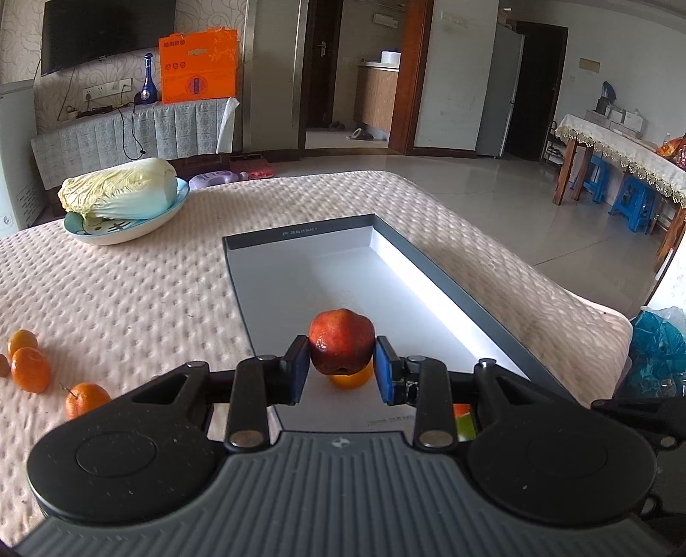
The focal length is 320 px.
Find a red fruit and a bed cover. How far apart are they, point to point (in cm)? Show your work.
Red fruit: pixel (341, 335), depth ~ 13.8 cm
Bed cover: pixel (115, 316), depth ~ 24.7 cm
Offset across the image ~ 21.6 cm
Depth offset = 24.7 - 13.8 = 10.9 cm
Total distance = sqrt(offset across the image**2 + depth offset**2) = sqrt(21.6**2 + 10.9**2) = 24.2 cm
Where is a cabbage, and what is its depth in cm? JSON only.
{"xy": [134, 190], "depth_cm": 34.5}
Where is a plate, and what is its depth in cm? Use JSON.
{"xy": [120, 232], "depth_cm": 31.0}
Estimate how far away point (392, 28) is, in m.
2.904
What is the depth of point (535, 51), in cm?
259.8
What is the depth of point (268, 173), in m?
1.822
